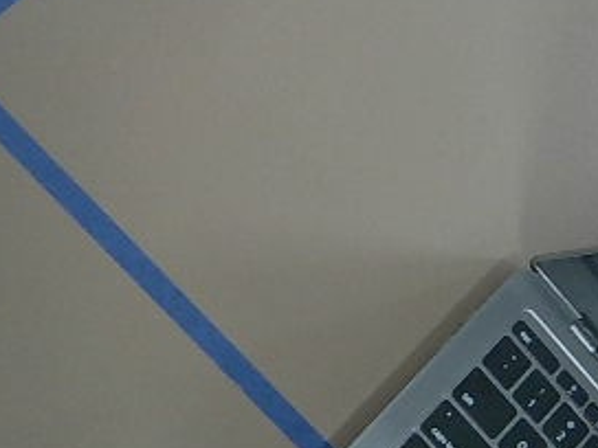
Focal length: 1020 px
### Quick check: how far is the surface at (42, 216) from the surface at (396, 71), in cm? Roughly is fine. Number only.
16

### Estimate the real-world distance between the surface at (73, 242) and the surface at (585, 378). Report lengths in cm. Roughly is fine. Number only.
22

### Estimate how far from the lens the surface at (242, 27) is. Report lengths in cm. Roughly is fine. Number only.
41

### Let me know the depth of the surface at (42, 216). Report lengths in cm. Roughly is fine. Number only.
38

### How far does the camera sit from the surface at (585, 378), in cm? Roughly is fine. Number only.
43

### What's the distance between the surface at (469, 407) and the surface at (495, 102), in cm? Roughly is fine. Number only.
13

